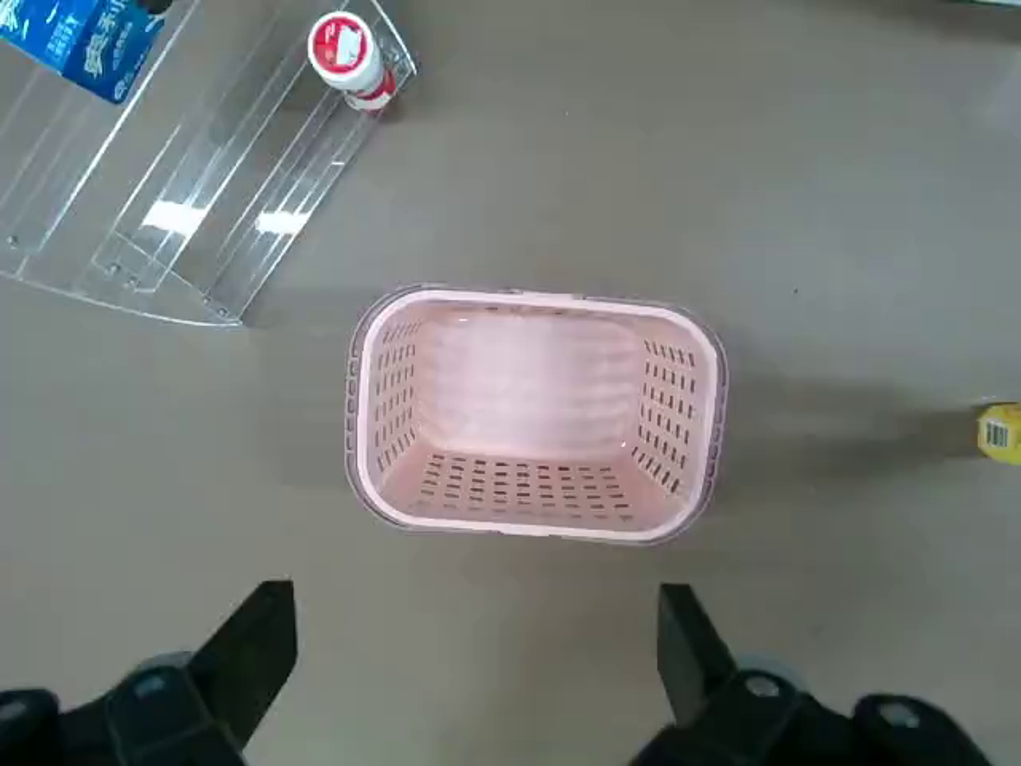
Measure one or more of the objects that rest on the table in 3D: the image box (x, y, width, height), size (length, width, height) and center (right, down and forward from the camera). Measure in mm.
pink plastic basket: [346, 287, 380, 256], [295, 197, 177], [19, 17, 579] mm

